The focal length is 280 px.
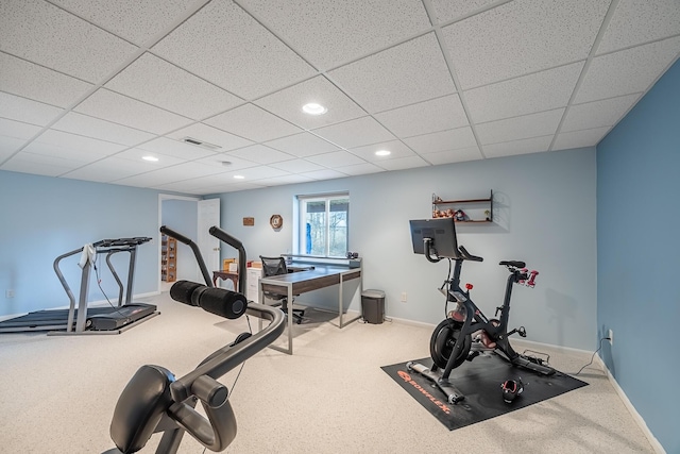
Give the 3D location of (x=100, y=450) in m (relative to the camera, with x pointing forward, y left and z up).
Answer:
(1.74, 1.49, -1.39)

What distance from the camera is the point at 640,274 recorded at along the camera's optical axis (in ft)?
6.61

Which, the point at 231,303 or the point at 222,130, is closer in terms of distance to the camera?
the point at 231,303

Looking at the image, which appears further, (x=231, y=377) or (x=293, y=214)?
(x=293, y=214)

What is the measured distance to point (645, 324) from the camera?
6.31 ft

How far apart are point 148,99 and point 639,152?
11.5 ft

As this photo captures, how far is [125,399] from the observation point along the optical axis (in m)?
0.86

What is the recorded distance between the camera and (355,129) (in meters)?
2.52

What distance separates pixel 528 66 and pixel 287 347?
332cm

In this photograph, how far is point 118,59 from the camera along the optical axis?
1495mm

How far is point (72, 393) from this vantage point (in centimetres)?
236

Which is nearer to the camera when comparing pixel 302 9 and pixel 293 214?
pixel 302 9

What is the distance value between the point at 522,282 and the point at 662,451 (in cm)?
146

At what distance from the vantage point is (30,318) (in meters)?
3.96

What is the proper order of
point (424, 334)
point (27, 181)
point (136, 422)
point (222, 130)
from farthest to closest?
point (27, 181) → point (424, 334) → point (222, 130) → point (136, 422)

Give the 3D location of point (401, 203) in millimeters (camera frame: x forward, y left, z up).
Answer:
(4203, -918, 351)

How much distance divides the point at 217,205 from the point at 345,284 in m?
3.73

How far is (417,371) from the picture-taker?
2.69m

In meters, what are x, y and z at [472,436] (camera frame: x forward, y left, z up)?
(1.87, -0.89, -1.40)

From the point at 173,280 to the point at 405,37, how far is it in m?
8.51

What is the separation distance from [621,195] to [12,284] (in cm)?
773

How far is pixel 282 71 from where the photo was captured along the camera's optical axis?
1.61 metres

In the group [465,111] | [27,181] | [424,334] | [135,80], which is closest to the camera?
[135,80]
